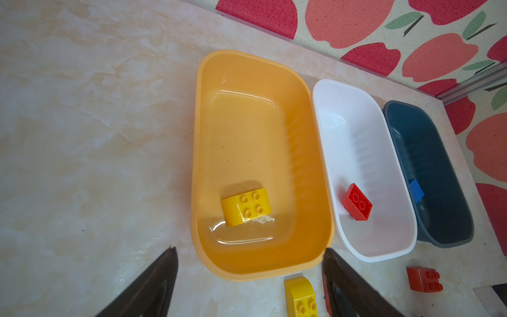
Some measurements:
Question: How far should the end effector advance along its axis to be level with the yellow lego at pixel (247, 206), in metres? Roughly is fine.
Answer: About 0.11 m

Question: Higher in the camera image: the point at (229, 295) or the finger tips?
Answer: The finger tips

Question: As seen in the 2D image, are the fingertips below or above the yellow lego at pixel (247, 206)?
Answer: Below

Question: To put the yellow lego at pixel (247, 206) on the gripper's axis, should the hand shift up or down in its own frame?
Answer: Down

